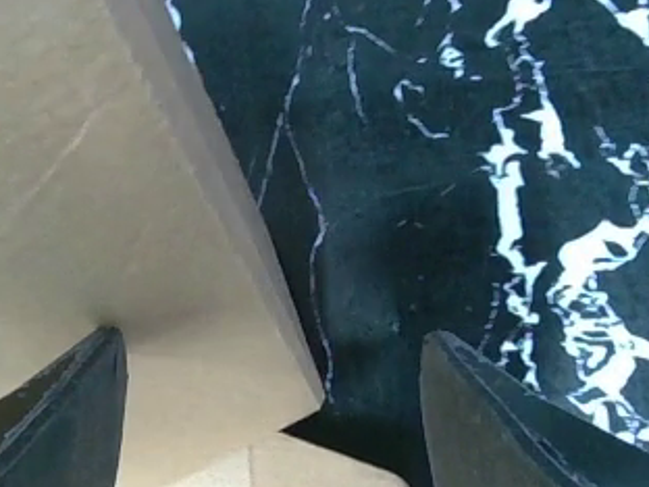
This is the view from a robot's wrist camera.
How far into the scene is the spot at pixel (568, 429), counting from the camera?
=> Roughly 9.9 centimetres.
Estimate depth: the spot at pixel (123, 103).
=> 10.6 centimetres or so.
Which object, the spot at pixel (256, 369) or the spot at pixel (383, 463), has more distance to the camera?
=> The farther one is the spot at pixel (383, 463).
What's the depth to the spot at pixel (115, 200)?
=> It's 12.3 centimetres away.
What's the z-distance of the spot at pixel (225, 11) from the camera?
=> Roughly 27.0 centimetres.
